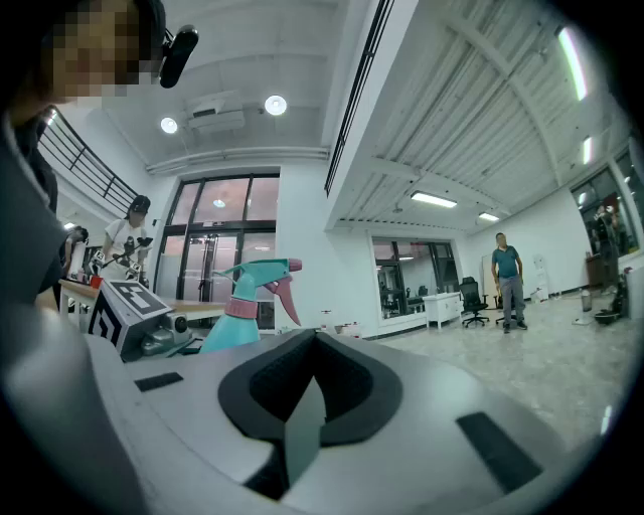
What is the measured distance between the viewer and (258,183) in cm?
362.9

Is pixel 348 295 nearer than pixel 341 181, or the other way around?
pixel 341 181

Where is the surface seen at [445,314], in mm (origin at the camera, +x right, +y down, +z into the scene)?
(2822, 1321, 2695)

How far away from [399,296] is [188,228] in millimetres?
5516

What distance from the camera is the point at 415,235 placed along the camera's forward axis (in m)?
3.749

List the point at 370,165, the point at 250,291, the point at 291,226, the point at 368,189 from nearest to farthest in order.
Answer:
the point at 250,291, the point at 370,165, the point at 368,189, the point at 291,226

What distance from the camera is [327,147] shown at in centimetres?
348.7

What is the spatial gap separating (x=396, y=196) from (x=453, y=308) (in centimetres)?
288.5

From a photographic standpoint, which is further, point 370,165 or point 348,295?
point 348,295

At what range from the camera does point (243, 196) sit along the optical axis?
3.490 meters

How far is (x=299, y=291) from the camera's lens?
9.700 feet

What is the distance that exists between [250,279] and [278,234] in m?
3.147

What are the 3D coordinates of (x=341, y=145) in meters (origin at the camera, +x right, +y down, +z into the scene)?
(0.392, -1.920, 2.293)

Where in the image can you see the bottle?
(233,320)

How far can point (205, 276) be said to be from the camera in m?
2.949

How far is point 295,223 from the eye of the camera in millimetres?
3264

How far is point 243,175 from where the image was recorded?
3654mm

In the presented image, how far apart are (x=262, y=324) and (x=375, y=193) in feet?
11.312
